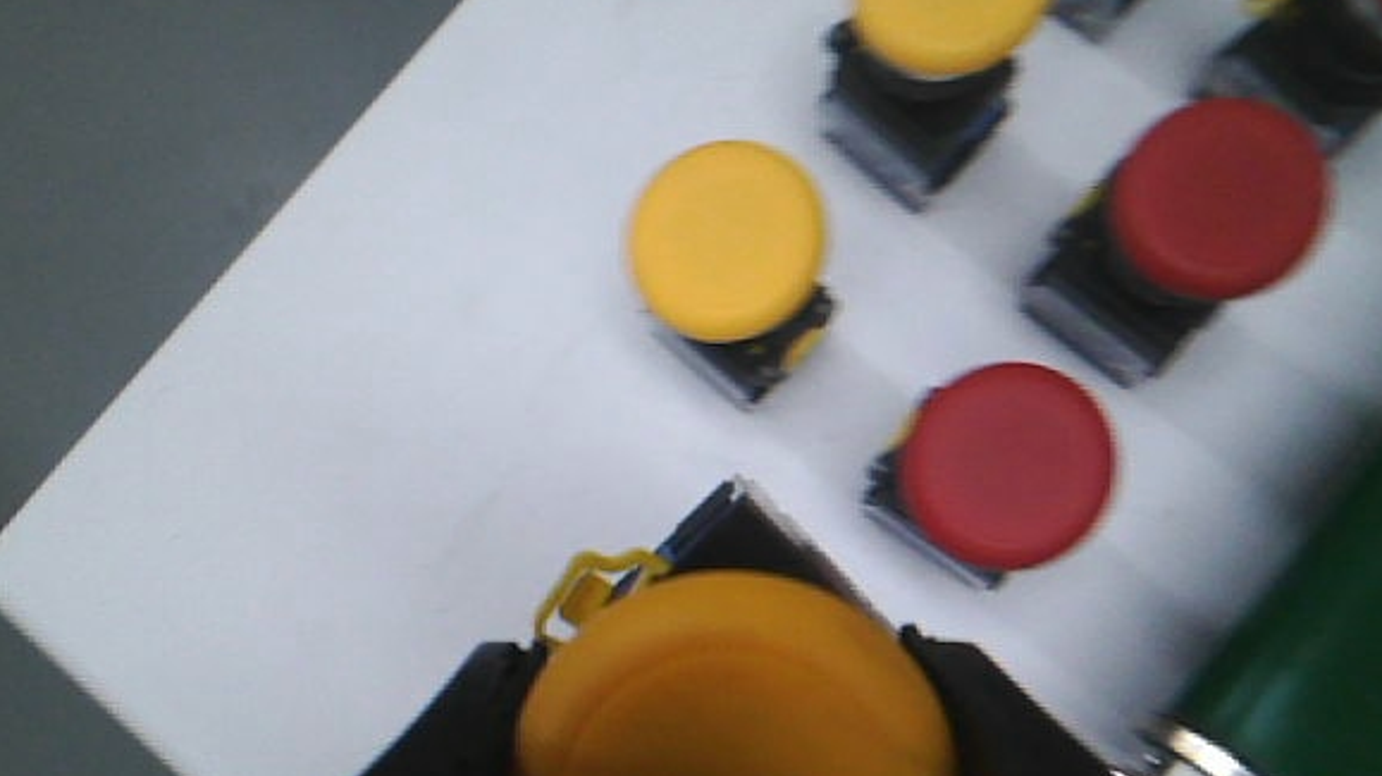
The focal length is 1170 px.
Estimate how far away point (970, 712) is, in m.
0.096
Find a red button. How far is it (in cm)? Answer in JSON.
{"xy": [1006, 462], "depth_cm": 21.0}
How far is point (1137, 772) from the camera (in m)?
0.214
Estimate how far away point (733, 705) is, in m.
0.095
